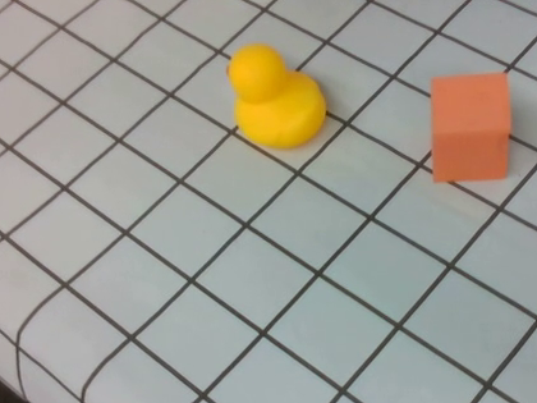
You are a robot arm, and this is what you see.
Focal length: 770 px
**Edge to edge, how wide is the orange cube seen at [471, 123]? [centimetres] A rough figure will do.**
about 3 cm

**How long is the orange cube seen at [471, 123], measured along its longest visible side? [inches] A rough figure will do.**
about 2 in

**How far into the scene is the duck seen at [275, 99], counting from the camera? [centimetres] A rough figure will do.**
about 39 cm

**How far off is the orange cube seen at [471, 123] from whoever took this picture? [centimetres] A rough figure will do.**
about 35 cm

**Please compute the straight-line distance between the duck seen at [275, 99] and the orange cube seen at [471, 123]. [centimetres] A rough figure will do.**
about 10 cm

